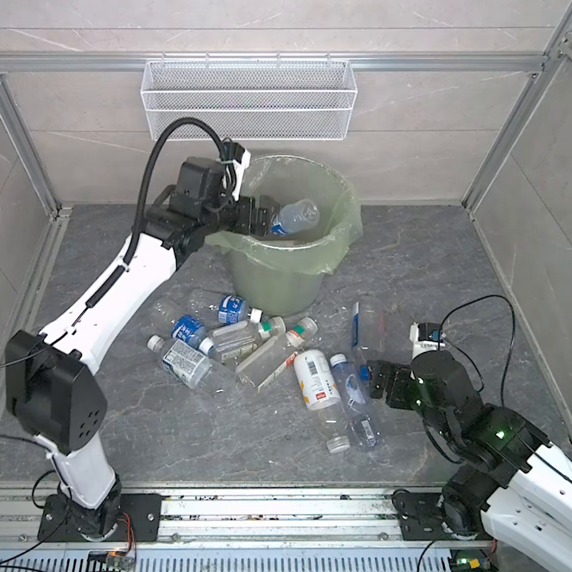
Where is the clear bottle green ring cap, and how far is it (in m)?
(230, 343), 0.902 m
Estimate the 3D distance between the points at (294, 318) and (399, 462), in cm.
34.6
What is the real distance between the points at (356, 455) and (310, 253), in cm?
39.3
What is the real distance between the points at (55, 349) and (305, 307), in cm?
64.4
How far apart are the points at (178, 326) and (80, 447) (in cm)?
43.7
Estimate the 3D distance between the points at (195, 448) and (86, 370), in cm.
46.7
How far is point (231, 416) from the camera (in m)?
0.867
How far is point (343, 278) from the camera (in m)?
1.077
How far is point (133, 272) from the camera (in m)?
0.530
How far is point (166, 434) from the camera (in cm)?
84.4
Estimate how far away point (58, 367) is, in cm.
47.7
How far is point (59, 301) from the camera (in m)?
1.038
